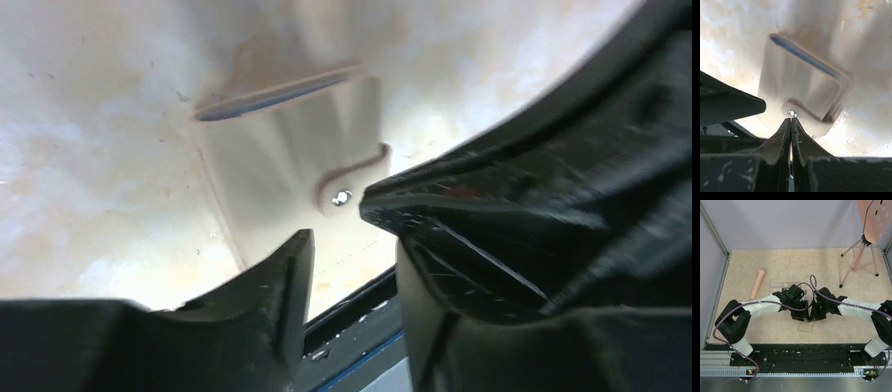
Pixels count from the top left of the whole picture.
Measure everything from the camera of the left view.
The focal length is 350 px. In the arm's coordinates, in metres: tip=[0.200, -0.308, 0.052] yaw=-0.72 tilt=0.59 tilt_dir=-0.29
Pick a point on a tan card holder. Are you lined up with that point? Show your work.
Tan card holder: at (286, 171)
Going straight down, the gripper lands at: (322, 207)
Error right in the image ~ -0.015 m
Error up in the image ~ 0.024 m
Image right, in the arm's axes = (cos(yaw), sin(yaw)) = (cos(-0.72), sin(-0.72)) = (0.752, -0.659)
Image up, in the arm's axes = (-sin(yaw), cos(yaw)) = (0.659, 0.752)
Move = error right * image right + error up * image up = -0.015 * (0.752, -0.659) + 0.024 * (0.659, 0.752) = (0.005, 0.028) m
Target = tip + move = (0.200, -0.308) + (0.005, 0.028) = (0.205, -0.280) m
Distance to move = sqrt(0.005**2 + 0.028**2) = 0.028 m
Lined up (within 0.02 m)? 0.028 >= 0.02, so no
